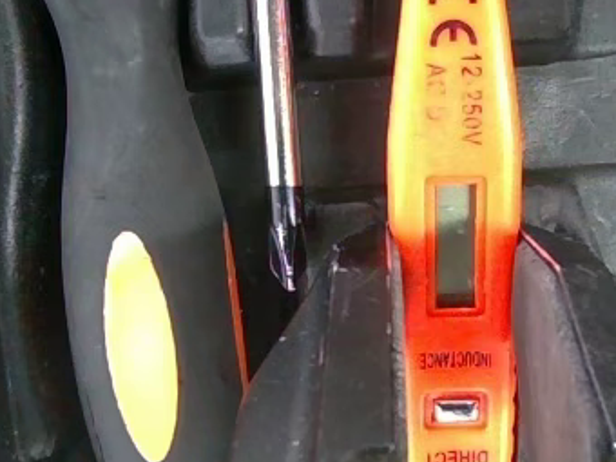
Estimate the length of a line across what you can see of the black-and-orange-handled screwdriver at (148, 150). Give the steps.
True size ≈ 1.8 cm
Edge pixels: (65, 160), (202, 144)
Size in the image = √((202 - 65)² + (160 - 144)²) = 138 px
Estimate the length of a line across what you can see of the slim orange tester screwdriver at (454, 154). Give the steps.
True size ≈ 1.7 cm
Edge pixels: (386, 154), (522, 154)
Size in the image = 522 - 386 = 136 px
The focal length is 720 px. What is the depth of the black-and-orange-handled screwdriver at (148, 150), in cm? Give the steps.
Depth = focal length × true size / size in the image = 720 × 1.8 / 138 = 9.4 cm
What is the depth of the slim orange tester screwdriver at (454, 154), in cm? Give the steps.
Depth = focal length × true size / size in the image = 720 × 1.7 / 136 = 9.0 cm
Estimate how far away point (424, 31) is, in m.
0.086
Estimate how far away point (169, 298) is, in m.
0.097
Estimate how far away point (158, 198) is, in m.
0.097
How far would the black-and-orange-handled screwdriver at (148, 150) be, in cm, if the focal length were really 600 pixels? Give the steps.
Depth = focal length × true size / size in the image = 600 × 1.8 / 138 = 7.8 cm
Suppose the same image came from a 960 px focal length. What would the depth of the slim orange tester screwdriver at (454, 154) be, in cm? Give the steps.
Depth = focal length × true size / size in the image = 960 × 1.7 / 136 = 12.0 cm
